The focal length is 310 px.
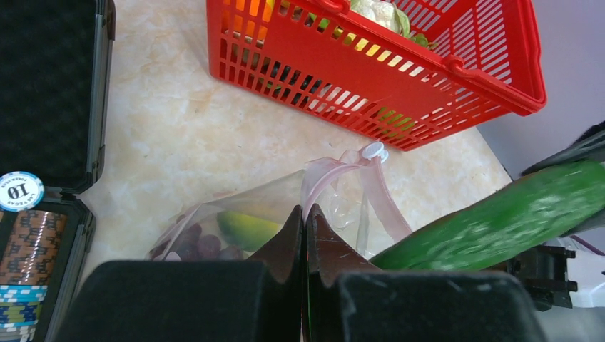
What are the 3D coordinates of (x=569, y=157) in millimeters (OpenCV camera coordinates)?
(132, -7, 154)

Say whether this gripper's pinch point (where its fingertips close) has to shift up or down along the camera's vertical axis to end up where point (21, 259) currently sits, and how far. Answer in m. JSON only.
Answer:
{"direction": "down", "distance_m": 0.062}

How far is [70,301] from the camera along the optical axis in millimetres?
310

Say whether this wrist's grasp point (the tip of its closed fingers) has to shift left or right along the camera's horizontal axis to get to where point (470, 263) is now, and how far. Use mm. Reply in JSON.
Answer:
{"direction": "right", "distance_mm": 71}

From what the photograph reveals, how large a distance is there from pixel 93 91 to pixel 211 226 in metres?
0.187

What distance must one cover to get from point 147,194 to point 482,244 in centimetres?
39.2

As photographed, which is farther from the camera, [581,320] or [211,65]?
[581,320]

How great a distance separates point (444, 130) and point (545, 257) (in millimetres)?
232

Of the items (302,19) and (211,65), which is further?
(211,65)

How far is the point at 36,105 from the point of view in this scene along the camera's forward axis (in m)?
0.305

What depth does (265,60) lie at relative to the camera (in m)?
0.422

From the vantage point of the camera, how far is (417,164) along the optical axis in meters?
0.596

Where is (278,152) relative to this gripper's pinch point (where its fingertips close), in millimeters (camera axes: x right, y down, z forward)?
(-46, -48, 344)

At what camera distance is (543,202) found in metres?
0.137

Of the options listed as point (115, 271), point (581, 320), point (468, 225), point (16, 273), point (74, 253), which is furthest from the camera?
point (581, 320)

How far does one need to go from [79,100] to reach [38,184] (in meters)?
0.094

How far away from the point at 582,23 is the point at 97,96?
765 millimetres

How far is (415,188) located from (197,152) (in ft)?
1.273

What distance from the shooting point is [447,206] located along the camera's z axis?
1.937 ft

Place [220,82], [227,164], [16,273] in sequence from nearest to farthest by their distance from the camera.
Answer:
[16,273]
[227,164]
[220,82]

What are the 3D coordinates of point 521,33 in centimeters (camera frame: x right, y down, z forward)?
(30.7, -19.8, 43.6)

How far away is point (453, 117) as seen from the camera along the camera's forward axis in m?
0.448

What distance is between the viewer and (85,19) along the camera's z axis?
286 mm

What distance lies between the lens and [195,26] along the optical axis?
0.514m

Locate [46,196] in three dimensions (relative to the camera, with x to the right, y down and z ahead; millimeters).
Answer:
(-272, 26, 316)

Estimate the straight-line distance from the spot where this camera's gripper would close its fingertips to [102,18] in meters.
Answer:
0.280

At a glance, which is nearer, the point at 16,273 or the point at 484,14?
the point at 16,273
